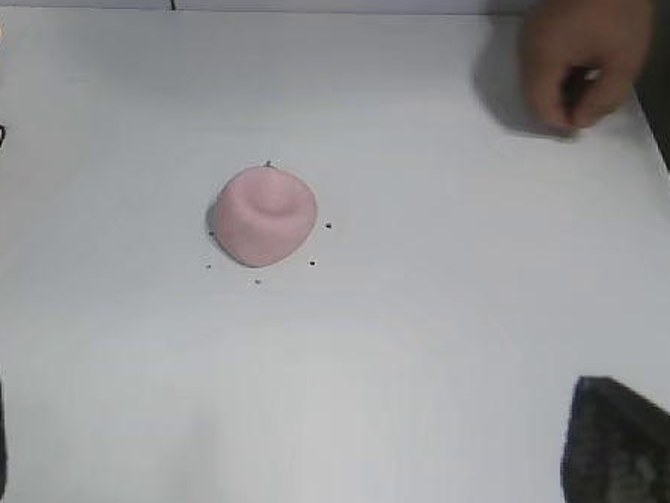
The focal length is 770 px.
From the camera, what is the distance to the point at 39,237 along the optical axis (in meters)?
0.487

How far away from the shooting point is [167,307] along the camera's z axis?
452mm

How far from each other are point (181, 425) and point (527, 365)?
191 mm

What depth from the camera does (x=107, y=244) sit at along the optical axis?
48.5cm

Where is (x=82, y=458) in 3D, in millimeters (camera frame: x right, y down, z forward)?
(-125, 102, 381)

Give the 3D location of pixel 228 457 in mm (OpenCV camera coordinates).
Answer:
(-53, 102, 386)

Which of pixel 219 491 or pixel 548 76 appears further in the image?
pixel 548 76

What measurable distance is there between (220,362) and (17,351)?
0.113 m

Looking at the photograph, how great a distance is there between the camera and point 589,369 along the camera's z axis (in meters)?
0.437

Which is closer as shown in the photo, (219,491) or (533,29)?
(219,491)

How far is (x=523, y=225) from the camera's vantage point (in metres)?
0.517

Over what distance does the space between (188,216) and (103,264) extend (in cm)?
6.6

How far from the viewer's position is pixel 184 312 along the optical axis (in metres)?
0.450

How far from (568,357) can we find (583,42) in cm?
20.2

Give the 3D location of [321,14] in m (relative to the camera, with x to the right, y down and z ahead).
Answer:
(-0.013, -0.219, 0.708)

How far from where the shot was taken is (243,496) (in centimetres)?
37.2

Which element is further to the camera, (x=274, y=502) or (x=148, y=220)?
(x=148, y=220)

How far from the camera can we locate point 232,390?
413 millimetres

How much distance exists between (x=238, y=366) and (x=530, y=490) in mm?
160

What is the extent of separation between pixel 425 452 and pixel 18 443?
20.4 cm

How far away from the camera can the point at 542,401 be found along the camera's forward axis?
42.1cm
